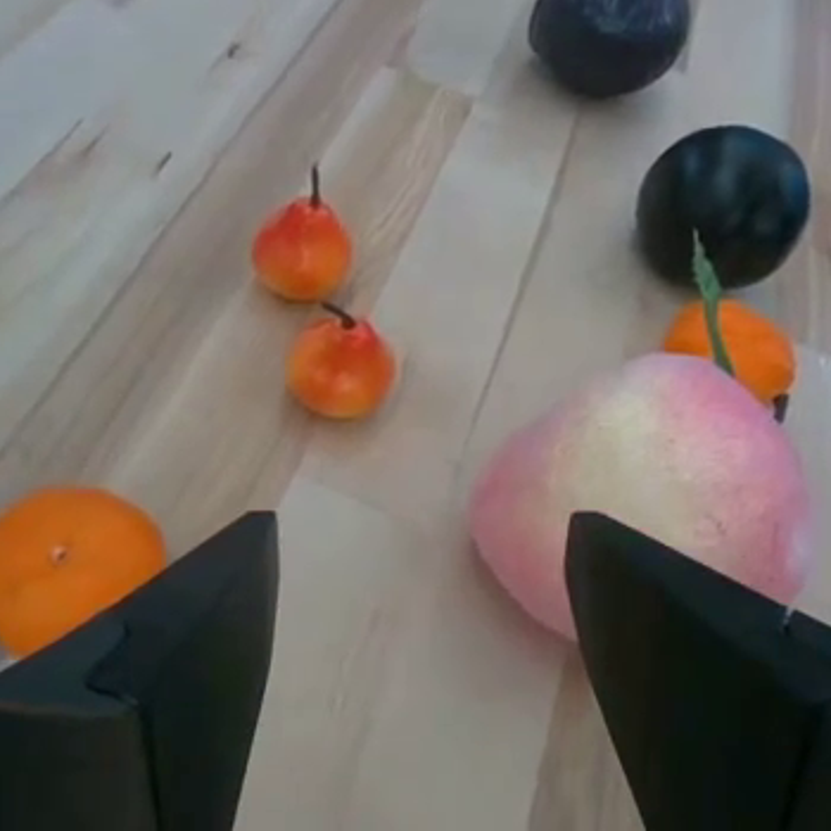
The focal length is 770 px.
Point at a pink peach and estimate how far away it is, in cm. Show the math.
Location: (658, 449)
Opposite edges: (471, 519), (799, 465)
Size in the image = sqrt((799 - 471)**2 + (519 - 465)**2) = 332 px
Real size ~ 7.6 cm
Depth = focal length * real size / size in the image = 770 * 7.6 / 332 = 17.6 cm
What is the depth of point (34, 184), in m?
0.270
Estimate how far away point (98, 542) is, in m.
0.175
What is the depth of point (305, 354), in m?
0.224
